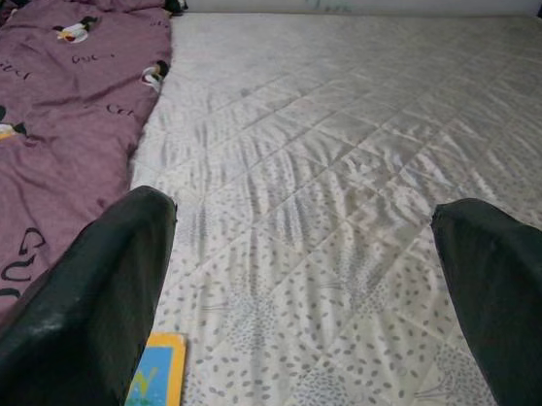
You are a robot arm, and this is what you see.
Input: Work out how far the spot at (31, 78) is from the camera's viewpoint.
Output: Roughly 82.7 cm.
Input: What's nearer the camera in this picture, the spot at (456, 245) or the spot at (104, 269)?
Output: The spot at (104, 269) is closer to the camera.
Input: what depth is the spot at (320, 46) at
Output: Around 109.2 cm.
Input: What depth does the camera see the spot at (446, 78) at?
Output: Roughly 97.5 cm from the viewpoint.
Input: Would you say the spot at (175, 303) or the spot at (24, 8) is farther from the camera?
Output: The spot at (24, 8) is the farther one.
